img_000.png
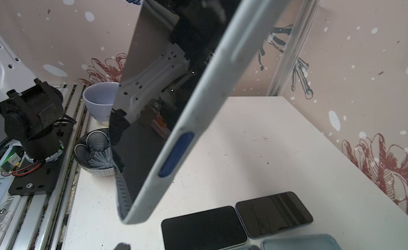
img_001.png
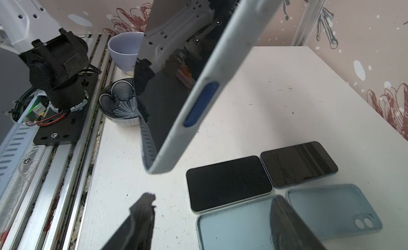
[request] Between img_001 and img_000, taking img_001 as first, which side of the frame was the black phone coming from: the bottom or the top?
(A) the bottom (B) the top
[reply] B
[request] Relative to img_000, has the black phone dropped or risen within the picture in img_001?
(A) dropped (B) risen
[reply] B
